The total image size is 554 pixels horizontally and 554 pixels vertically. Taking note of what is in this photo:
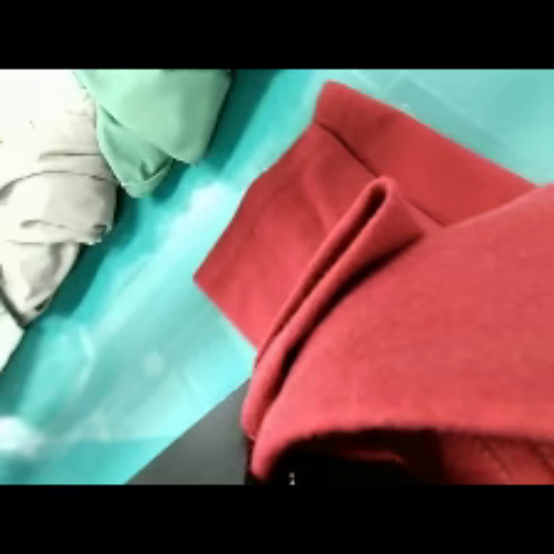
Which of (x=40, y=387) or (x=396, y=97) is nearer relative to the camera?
(x=396, y=97)

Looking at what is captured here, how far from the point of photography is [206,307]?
0.495 metres

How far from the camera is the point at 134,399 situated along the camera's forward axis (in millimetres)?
521

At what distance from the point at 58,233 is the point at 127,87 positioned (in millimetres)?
151

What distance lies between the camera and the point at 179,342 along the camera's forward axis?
1.654 feet

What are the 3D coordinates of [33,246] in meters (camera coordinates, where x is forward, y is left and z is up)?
(0.557, 0.203, 0.061)

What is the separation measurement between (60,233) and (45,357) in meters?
0.146

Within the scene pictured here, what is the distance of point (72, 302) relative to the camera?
604 millimetres

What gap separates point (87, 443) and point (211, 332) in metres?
0.174

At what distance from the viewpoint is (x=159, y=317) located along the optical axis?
52.5cm

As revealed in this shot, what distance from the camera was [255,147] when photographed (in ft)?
1.639

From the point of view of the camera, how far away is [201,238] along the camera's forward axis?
0.515m

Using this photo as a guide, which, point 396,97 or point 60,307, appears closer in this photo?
point 396,97

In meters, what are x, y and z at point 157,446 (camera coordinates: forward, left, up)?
(0.493, 0.072, -0.120)

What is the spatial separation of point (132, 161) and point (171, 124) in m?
0.057

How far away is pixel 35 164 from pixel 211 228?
181 millimetres

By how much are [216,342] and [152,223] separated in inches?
5.99

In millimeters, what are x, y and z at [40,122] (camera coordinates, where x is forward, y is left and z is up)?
(556, 195, 182)

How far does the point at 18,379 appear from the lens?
2.072ft

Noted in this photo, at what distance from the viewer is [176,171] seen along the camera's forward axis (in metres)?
0.554
